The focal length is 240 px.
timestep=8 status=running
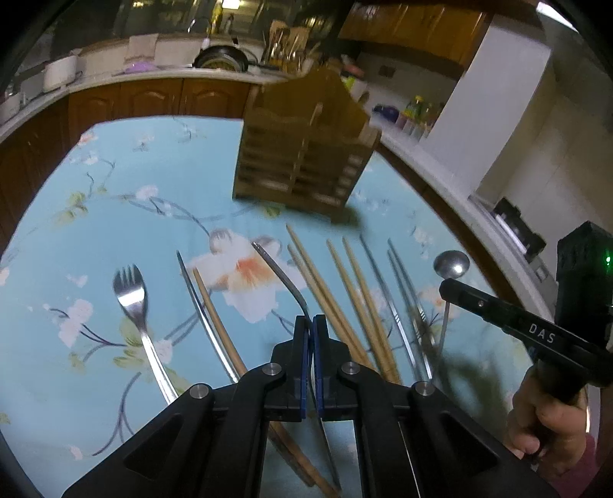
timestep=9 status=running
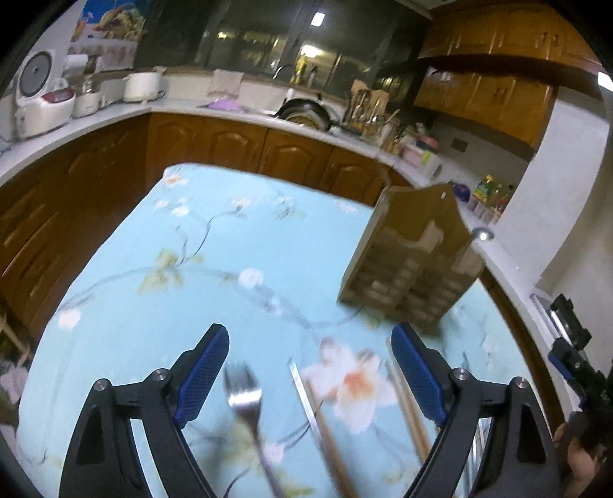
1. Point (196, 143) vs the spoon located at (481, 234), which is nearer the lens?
the spoon located at (481, 234)
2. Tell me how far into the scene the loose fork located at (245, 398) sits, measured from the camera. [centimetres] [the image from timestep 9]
It's 17.2 centimetres away.
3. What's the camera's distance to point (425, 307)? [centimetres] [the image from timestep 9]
27.8 centimetres or so.
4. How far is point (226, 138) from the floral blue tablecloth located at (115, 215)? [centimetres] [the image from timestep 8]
About 27.2 centimetres, straight-line.
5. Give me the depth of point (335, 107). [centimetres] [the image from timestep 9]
Looks like 138.9 centimetres.
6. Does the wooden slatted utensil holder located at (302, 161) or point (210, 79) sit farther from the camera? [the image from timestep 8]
Point (210, 79) is further away.
